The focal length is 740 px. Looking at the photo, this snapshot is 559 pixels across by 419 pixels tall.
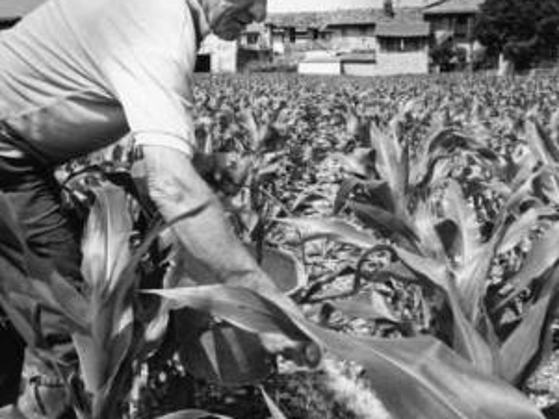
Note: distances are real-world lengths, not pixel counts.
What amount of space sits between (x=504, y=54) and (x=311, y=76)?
16798 mm

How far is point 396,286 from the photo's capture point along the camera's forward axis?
132 inches

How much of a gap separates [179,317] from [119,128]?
2.22 ft

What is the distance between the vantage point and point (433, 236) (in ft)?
6.74

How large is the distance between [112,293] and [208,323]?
259mm

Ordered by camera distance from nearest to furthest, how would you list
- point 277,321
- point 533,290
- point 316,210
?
point 277,321
point 533,290
point 316,210

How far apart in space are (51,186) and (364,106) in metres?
9.64

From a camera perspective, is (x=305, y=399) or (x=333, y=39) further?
(x=333, y=39)

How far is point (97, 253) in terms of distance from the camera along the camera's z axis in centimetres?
161

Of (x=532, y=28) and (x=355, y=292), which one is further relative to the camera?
(x=532, y=28)

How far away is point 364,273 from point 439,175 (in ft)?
5.53

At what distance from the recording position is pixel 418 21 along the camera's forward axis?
222ft

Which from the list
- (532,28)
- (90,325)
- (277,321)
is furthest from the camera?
(532,28)

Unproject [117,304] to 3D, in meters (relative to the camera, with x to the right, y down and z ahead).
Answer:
(-0.33, 0.20, 1.53)

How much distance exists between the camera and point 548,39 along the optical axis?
157 ft

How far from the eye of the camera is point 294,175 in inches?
283

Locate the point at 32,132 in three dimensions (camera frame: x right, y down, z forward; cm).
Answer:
(-72, -22, 211)

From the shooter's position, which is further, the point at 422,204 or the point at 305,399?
the point at 305,399

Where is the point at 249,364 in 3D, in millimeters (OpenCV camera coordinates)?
(-67, 334, 1649)

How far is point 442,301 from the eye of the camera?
1793 mm

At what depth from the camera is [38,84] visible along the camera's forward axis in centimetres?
202

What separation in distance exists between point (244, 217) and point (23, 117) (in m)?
0.89

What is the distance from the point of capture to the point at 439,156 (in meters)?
3.70
